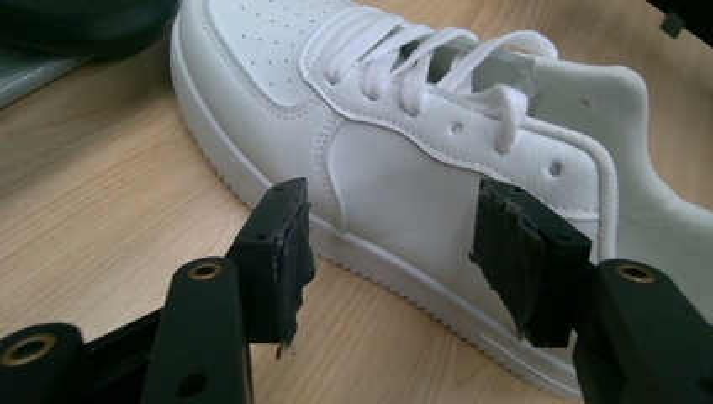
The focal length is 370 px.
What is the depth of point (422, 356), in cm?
16.8
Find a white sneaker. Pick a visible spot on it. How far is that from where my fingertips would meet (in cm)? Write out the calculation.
Where the fingertips would meet: pixel (389, 208), depth ≈ 11.2 cm
White sneaker: pixel (342, 96), depth ≈ 13.4 cm
Forward = object depth - fingertip depth = 13.4 - 11.2 = 2.2 cm
Right of the fingertips ≈ -1.5 cm
Down from the fingertips ≈ -4.0 cm
Straight-line distance = √(forward² + right² + down²) = √(2.2² + (-1.5)² + (-4.0)²) = 4.8 cm
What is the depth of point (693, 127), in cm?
32.3
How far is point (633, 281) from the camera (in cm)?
6.6
